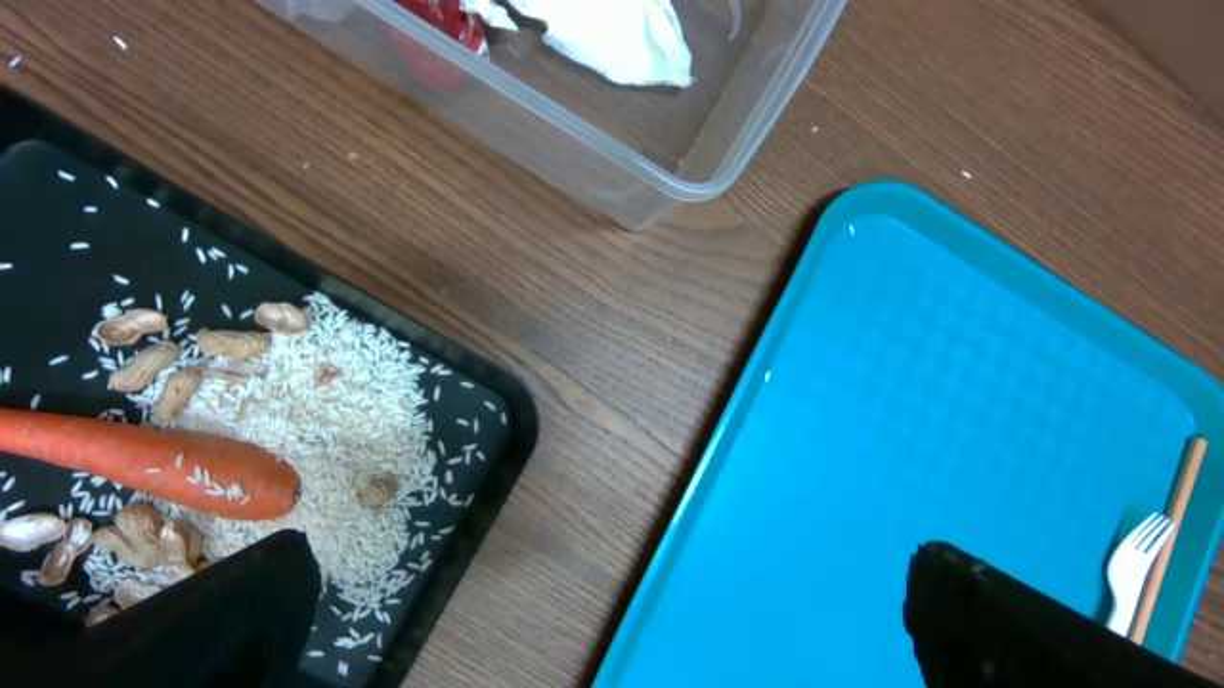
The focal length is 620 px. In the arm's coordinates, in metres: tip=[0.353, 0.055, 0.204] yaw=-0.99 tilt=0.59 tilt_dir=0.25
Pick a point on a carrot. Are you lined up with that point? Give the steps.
Carrot: pixel (155, 459)
Spot straight below the gripper: (519, 455)
Gap right in the picture: about -0.148 m
Gap up in the picture: about -0.001 m
Picture right, in the arm's axes = (cos(yaw), sin(yaw)) = (cos(-0.99), sin(-0.99)) = (0.549, -0.836)
Picture up, in the arm's axes = (-sin(yaw), cos(yaw)) = (0.836, 0.549)
Move = gap right * picture right + gap up * picture up = -0.148 * (0.549, -0.836) + (-0.001) * (0.836, 0.549) = (-0.082, 0.123) m
Target = tip + move = (0.353, 0.055) + (-0.082, 0.123) = (0.271, 0.178) m
Length of the move = sqrt((-0.082)^2 + 0.123^2) = 0.148 m
Lined up (within 0.02 m)? 0.148 >= 0.02, so no
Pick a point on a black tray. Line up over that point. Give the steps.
Black tray: pixel (58, 285)
Spot straight below the gripper: (519, 455)
Gap right in the picture: about -0.199 m
Gap up in the picture: about 0.072 m
Picture right, in the arm's axes = (cos(yaw), sin(yaw)) = (cos(-0.99), sin(-0.99)) = (0.549, -0.836)
Picture up, in the arm's axes = (-sin(yaw), cos(yaw)) = (0.836, 0.549)
Move = gap right * picture right + gap up * picture up = -0.199 * (0.549, -0.836) + 0.072 * (0.836, 0.549) = (-0.049, 0.206) m
Target = tip + move = (0.353, 0.055) + (-0.049, 0.206) = (0.304, 0.261) m
Length of the move = sqrt((-0.049)^2 + 0.206^2) = 0.212 m
Lined up before moving (within 0.02 m)? 0.212 >= 0.02, so no
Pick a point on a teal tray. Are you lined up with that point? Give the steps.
Teal tray: pixel (962, 411)
Spot straight below the gripper: (519, 455)
Gap right in the picture: about 0.249 m
Gap up in the picture: about 0.022 m
Picture right, in the arm's axes = (cos(yaw), sin(yaw)) = (cos(-0.99), sin(-0.99)) = (0.549, -0.836)
Picture up, in the arm's axes = (-sin(yaw), cos(yaw)) = (0.836, 0.549)
Move = gap right * picture right + gap up * picture up = 0.249 * (0.549, -0.836) + 0.022 * (0.836, 0.549) = (0.155, -0.196) m
Target = tip + move = (0.353, 0.055) + (0.155, -0.196) = (0.508, -0.141) m
Length of the move = sqrt(0.155^2 + (-0.196)^2) = 0.250 m
Lined up (within 0.02 m)? 0.250 >= 0.02, so no
